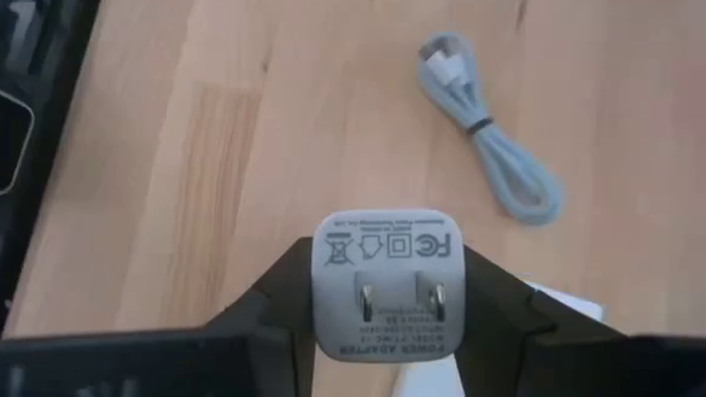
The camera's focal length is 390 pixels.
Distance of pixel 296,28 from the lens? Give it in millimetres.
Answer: 210 millimetres.
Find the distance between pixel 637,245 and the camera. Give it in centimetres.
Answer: 21.9 centimetres.
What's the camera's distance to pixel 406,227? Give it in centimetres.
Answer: 8.2 centimetres.
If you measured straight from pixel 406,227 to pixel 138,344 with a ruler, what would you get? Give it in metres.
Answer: 0.057 metres.
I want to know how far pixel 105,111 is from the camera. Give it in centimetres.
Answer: 19.0 centimetres.
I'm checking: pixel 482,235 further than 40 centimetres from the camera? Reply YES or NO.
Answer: NO.
